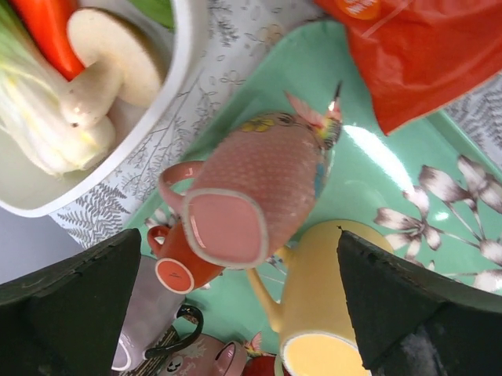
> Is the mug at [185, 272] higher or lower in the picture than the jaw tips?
Lower.
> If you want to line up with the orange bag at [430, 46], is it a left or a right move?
Right.
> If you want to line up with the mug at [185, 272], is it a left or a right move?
Left.
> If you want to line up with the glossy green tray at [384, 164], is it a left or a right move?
Right.
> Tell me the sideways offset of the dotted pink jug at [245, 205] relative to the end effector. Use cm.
Right: 0.4 cm.
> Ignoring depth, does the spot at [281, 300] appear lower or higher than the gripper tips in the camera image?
Lower.
